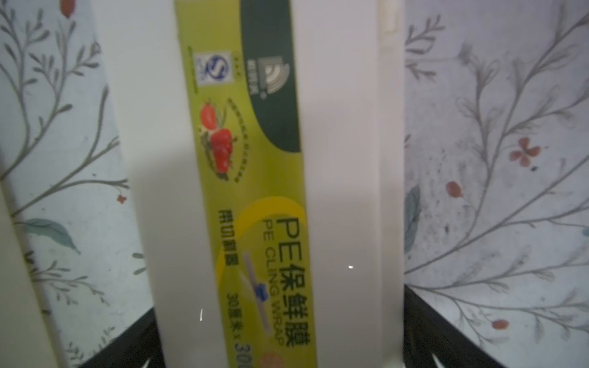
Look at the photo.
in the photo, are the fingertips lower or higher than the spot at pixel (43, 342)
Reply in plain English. The fingertips are higher in the photo.
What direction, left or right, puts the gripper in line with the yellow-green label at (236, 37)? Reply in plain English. The yellow-green label lies to the gripper's left.
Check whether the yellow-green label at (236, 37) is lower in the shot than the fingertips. No.
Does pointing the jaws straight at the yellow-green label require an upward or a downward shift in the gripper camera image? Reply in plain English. To point right at the yellow-green label, the image-frame shift for the gripper is up.
